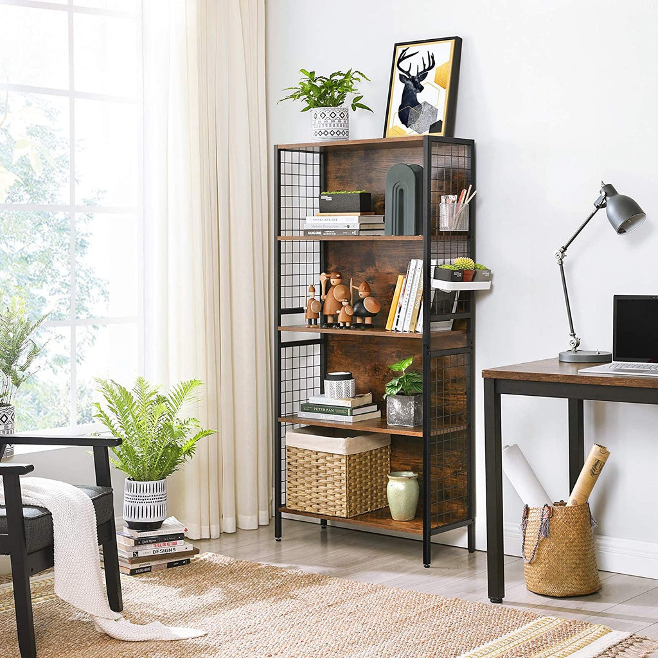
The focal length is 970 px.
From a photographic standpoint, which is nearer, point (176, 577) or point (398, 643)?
point (398, 643)

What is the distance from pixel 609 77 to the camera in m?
3.63

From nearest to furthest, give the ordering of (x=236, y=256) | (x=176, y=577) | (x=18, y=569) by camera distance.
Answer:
(x=18, y=569) < (x=176, y=577) < (x=236, y=256)

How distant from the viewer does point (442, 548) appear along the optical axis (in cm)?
407

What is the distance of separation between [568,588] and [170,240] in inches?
85.5

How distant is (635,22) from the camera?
3.56 m

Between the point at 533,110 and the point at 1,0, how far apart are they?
2.17 m

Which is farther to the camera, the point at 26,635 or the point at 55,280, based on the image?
the point at 55,280

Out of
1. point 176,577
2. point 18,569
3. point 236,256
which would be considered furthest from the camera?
point 236,256

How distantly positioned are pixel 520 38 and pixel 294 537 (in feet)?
7.56

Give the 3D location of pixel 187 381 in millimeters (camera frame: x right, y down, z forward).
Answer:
(-617, 229, 4242)

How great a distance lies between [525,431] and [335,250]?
1.22 metres

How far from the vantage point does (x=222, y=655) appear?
9.39 ft

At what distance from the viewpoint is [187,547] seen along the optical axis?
380 centimetres

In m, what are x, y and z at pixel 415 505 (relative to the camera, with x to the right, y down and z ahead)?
(0.36, 0.73, 4.01)

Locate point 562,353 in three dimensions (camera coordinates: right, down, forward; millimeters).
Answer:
(845, 87, 3510)

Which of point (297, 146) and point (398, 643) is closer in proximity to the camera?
point (398, 643)

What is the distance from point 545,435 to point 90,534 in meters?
1.85

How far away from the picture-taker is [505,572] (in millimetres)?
3707

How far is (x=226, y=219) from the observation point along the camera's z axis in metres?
4.34

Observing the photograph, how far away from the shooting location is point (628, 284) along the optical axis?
3.62 metres

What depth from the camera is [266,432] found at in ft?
14.8

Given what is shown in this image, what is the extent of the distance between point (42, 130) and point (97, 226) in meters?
0.46
